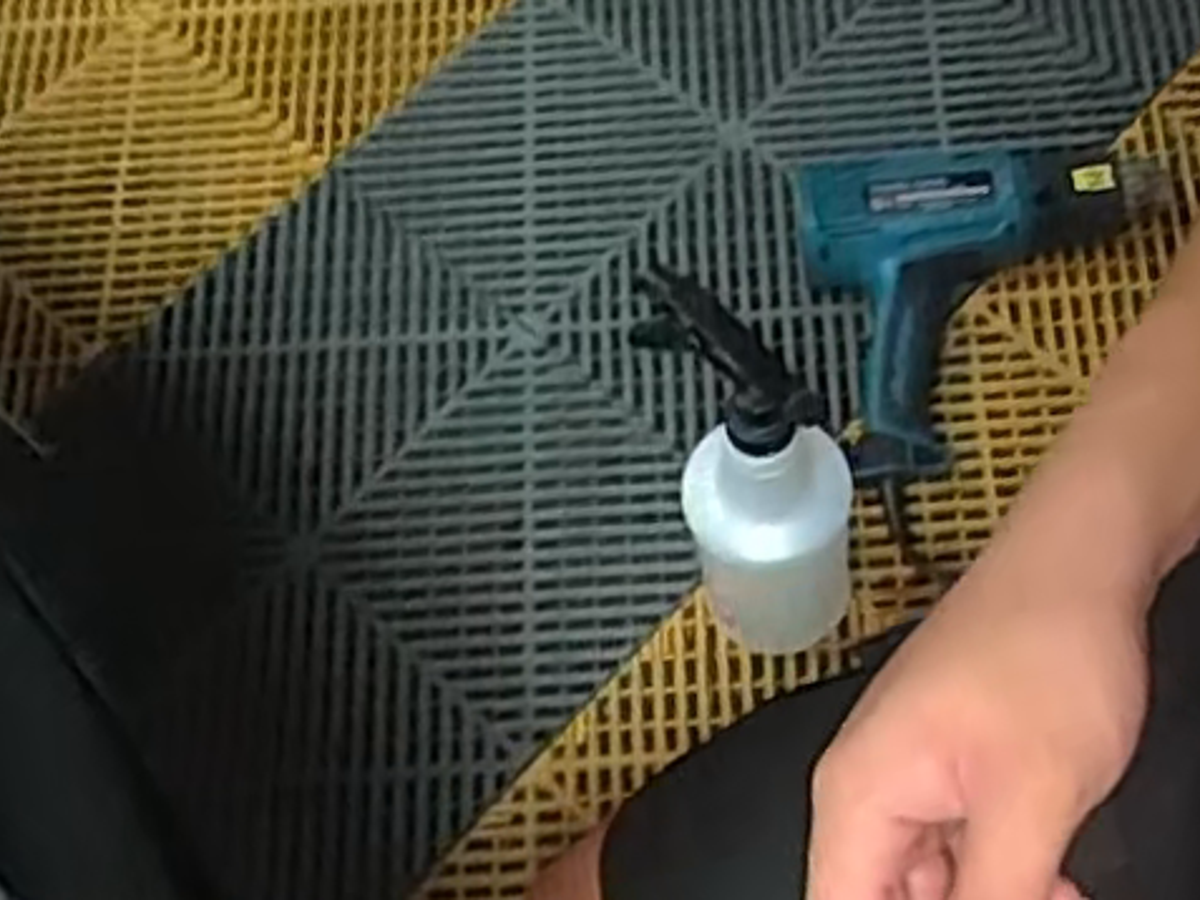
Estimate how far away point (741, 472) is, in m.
0.751
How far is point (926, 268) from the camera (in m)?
0.924
